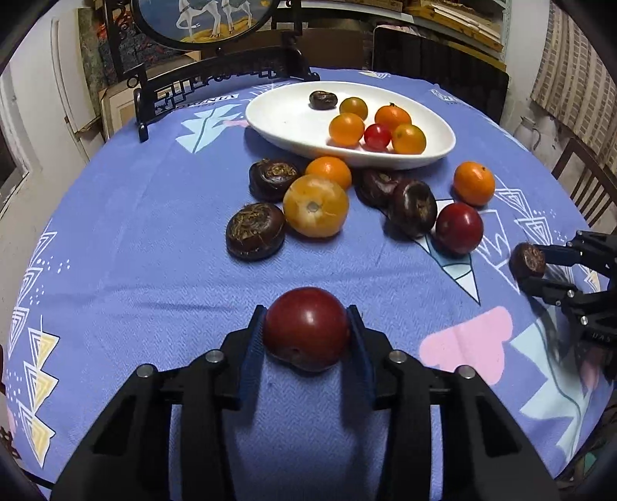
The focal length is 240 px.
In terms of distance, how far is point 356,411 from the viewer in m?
0.10

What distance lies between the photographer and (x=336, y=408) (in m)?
0.10

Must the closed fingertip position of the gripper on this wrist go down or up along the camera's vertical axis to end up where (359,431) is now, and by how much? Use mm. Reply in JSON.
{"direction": "down", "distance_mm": 52}

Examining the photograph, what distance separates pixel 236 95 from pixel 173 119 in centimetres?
13.4

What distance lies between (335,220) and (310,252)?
2.7cm

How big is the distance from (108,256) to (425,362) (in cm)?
24.6

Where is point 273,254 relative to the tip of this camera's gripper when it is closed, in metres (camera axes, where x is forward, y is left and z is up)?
(0.024, 0.020, 0.034)

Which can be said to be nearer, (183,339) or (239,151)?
(183,339)

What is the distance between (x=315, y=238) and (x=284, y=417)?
0.11 meters

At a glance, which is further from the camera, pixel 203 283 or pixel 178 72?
pixel 178 72

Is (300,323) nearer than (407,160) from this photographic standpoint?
Yes

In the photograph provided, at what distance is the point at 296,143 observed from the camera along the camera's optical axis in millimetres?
176

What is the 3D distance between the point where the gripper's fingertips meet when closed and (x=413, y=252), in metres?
0.09

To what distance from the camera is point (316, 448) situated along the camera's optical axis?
8.4 cm

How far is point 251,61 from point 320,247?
0.47m

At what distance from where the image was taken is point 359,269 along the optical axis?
148 mm

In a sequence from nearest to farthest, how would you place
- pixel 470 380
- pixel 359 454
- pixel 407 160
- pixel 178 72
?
pixel 470 380, pixel 359 454, pixel 407 160, pixel 178 72

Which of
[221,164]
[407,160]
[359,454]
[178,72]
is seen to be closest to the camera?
[359,454]

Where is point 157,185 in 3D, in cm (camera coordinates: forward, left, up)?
(20.6, 15.4, 7.1)

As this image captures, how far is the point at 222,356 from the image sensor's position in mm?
75

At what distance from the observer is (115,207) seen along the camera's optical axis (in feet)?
0.62

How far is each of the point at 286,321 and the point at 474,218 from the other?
14.1cm

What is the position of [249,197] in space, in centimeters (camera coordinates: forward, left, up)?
(18.9, 4.6, 4.6)

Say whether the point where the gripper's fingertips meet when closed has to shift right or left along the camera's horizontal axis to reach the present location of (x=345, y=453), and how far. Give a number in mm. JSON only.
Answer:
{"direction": "right", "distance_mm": 19}

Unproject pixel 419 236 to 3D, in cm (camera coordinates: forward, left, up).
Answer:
(15.9, -8.4, 1.2)

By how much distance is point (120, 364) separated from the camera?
0.10m

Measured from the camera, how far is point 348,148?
0.22 meters
